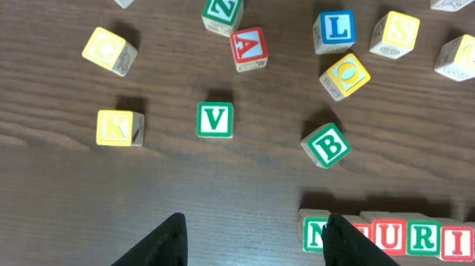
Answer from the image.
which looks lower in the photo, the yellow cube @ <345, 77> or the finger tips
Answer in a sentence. In the photo, the finger tips appear lower than the yellow cube @ <345, 77>.
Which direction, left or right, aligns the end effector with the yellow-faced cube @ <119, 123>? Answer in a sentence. In this image, the yellow-faced cube @ <119, 123> sits on the gripper's left.
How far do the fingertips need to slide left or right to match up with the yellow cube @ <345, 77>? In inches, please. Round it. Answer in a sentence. Lining my fingers up with the yellow cube @ <345, 77> takes a sideways move of 3 inches to the right.
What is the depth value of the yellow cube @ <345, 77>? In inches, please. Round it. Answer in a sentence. Measured from the camera, the yellow cube @ <345, 77> is 10 inches away.
